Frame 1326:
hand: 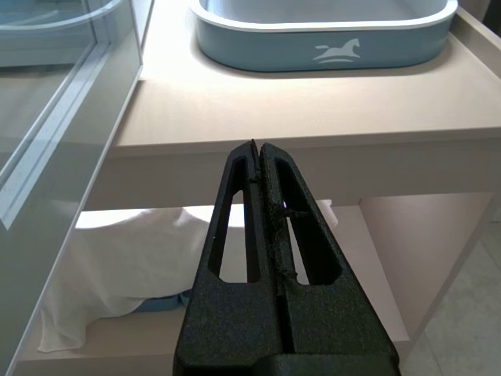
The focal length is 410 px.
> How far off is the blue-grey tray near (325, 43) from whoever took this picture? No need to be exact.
about 20 inches
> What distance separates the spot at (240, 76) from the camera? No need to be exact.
about 20 inches
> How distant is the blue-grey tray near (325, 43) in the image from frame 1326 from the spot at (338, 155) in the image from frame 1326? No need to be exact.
about 6 inches
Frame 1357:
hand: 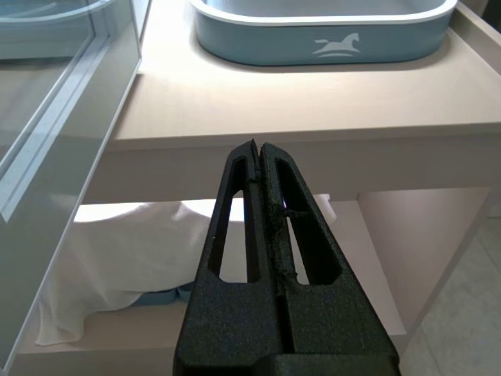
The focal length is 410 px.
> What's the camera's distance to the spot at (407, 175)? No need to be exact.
about 19 inches
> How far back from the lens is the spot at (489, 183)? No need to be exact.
about 21 inches
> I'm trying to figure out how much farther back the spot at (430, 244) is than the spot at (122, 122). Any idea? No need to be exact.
about 10 inches
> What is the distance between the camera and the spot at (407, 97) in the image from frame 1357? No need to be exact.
about 19 inches
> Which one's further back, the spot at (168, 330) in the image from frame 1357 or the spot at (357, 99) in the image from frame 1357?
the spot at (168, 330) in the image from frame 1357
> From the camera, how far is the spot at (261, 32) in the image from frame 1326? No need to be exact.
about 19 inches
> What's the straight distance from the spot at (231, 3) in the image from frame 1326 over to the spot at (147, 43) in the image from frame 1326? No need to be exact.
about 7 inches
